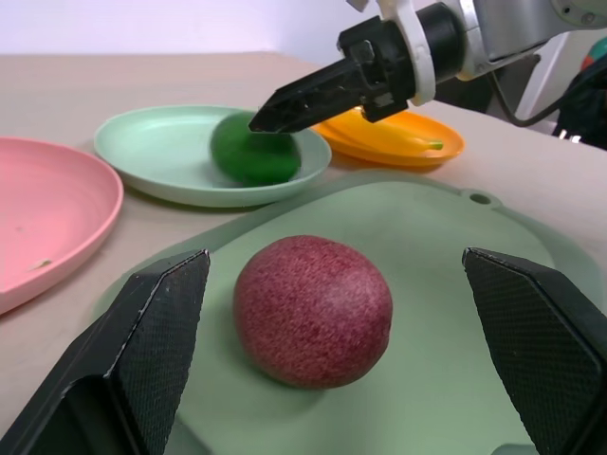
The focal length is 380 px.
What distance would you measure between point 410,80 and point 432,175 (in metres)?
0.16

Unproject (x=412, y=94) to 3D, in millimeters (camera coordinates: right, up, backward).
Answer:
(70, 88, -240)

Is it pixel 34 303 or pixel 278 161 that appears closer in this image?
pixel 34 303

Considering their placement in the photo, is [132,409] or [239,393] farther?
[239,393]

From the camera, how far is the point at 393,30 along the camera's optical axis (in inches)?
8.75

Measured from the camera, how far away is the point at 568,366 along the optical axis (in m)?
0.06

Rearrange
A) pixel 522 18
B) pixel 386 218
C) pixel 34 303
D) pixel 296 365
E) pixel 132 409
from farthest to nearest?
pixel 386 218 > pixel 522 18 > pixel 34 303 > pixel 296 365 > pixel 132 409

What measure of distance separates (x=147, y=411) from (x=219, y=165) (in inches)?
8.67

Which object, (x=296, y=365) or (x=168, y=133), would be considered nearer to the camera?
(x=296, y=365)

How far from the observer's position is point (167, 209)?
25.2cm

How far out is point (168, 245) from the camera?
0.726 feet

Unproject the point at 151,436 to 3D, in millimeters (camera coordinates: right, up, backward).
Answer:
(-27, -37, -66)

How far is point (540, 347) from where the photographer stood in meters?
0.07

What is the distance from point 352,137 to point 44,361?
1.125ft

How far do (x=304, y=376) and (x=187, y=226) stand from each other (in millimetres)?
148

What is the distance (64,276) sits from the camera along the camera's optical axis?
17.0 centimetres

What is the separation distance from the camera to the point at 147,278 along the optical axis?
7.5 centimetres

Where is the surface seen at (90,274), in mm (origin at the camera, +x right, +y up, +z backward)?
(-111, -23, -192)

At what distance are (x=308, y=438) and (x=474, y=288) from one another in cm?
8.4

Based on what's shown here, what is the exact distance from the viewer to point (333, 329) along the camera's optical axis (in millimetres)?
122

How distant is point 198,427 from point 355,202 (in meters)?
0.20

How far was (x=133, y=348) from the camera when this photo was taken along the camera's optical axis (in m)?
0.06

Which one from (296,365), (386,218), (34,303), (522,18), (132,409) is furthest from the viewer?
(386,218)
